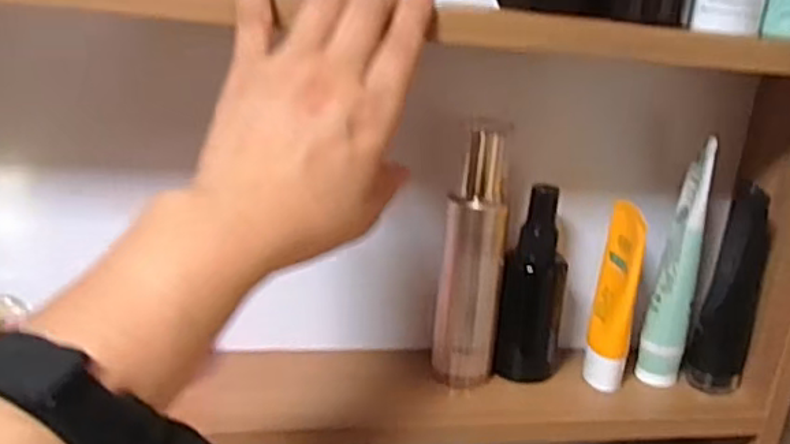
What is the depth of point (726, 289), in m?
0.518
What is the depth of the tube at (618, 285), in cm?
52.8
